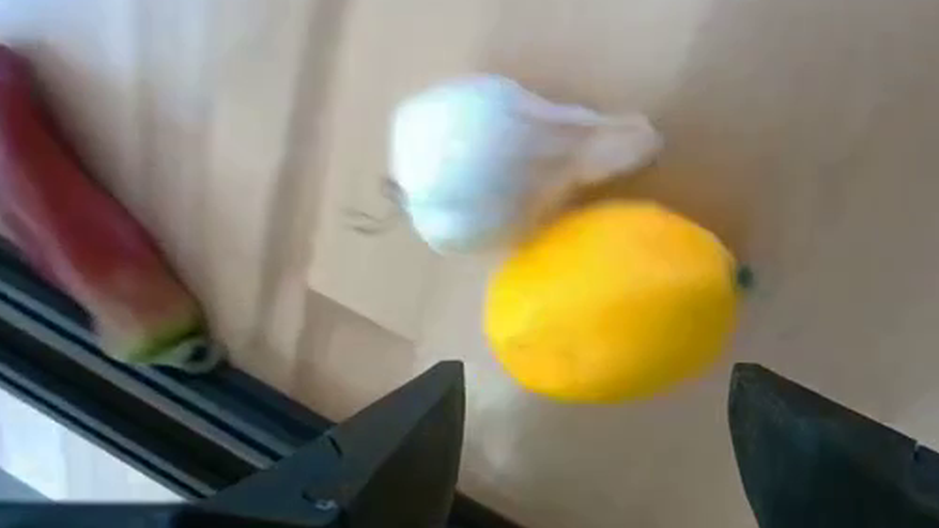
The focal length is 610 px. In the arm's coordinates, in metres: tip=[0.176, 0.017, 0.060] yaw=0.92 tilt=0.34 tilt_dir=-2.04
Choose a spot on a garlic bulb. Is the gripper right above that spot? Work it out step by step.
Garlic bulb: pixel (479, 156)
Going straight down, the gripper lands at: (616, 314)
Offset right in the image ≈ -0.035 m
Offset up in the image ≈ 0.033 m
Image right, in the arm's axes = (cos(yaw), sin(yaw)) = (cos(0.92), sin(0.92)) = (0.606, 0.796)
Image up, in the arm's axes = (-sin(yaw), cos(yaw)) = (-0.796, 0.606)
Move = offset right × image right + offset up × image up = -0.035 × (0.606, 0.796) + 0.033 × (-0.796, 0.606) = (-0.047, -0.008) m
Target = tip + move = (0.176, 0.017) + (-0.047, -0.008) = (0.129, 0.009) m
Length of the move = √((-0.047)² + (-0.008)²) = 0.048 m
Lined up (within 0.02 m)? 0.048 ≥ 0.02, so no
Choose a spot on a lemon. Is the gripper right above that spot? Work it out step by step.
Lemon: pixel (613, 303)
Going straight down, the gripper lands at: (616, 314)
Offset right in the image ≈ 0.000 m
Offset up in the image ≈ 0.002 m
Image right, in the arm's axes = (cos(yaw), sin(yaw)) = (cos(0.92), sin(0.92)) = (0.606, 0.796)
Image up, in the arm's axes = (-sin(yaw), cos(yaw)) = (-0.796, 0.606)
Move = offset right × image right + offset up × image up = 0.000 × (0.606, 0.796) + 0.002 × (-0.796, 0.606) = (-0.002, 0.001) m
Target = tip + move = (0.176, 0.017) + (-0.002, 0.001) = (0.174, 0.018) m
Length of the move = √((-0.002)² + 0.001²) = 0.002 m
Lined up (within 0.02 m)? 0.002 < 0.02, so yes
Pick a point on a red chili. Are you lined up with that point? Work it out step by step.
Red chili: pixel (70, 205)
Going straight down, the gripper lands at: (616, 314)
Offset right in the image ≈ -0.211 m
Offset up in the image ≈ 0.000 m
Image right, in the arm's axes = (cos(yaw), sin(yaw)) = (cos(0.92), sin(0.92)) = (0.606, 0.796)
Image up, in the arm's axes = (-sin(yaw), cos(yaw)) = (-0.796, 0.606)
Move = offset right × image right + offset up × image up = -0.211 × (0.606, 0.796) + 0.000 × (-0.796, 0.606) = (-0.128, -0.168) m
Target = tip + move = (0.176, 0.017) + (-0.128, -0.168) = (0.048, -0.151) m
Length of the move = √((-0.128)² + (-0.168)²) = 0.211 m
Lined up (within 0.02 m)? 0.211 ≥ 0.02, so no
